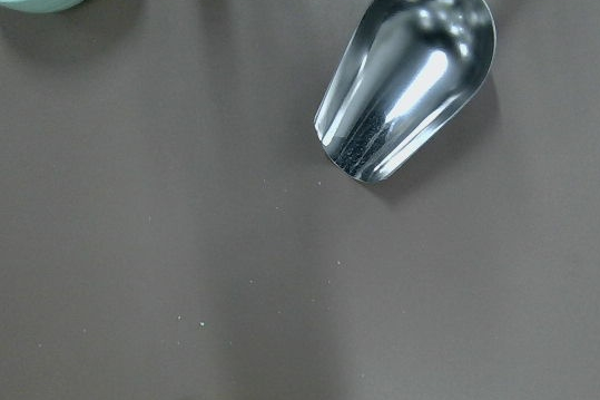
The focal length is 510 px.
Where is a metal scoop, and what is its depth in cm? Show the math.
Location: (416, 59)
Opposite edges: (347, 47), (459, 110)
Span in the image = sqrt((459 - 347)**2 + (110 - 47)**2) = 129 px
Real span ~ 9.2 cm
Depth = focal length * real span / span in the image = 510 * 9.2 / 129 = 36.4 cm
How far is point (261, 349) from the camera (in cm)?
40.3
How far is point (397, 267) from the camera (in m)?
0.393
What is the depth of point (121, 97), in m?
0.423
